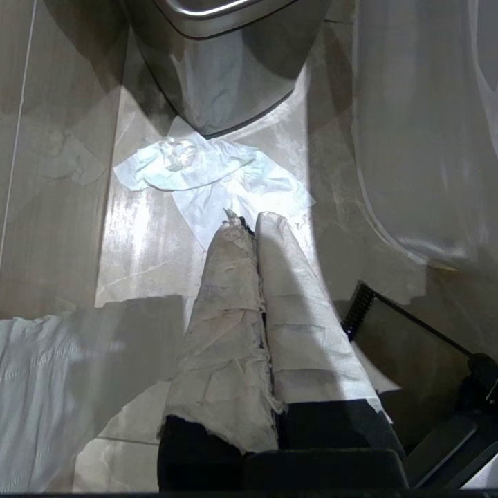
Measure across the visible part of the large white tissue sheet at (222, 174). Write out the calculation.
Physical size ≈ 13.5 cm
Edge pixels: (186, 221), (245, 145)
Size in pixels = √((245 - 186)² + (221 - 145)²) = 96 px
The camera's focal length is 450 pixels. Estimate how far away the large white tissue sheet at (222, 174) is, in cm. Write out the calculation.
Distance = focal length · physical size / size in pixels = 450 · 13.5 / 96 = 63.3 cm
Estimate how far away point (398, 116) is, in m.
0.542
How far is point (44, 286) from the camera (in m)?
0.455
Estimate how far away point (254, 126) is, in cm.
65.0
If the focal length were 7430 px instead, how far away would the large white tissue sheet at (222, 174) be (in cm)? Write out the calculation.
Distance = focal length · physical size / size in pixels = 7430 · 13.5 / 96 = 1044.8 cm
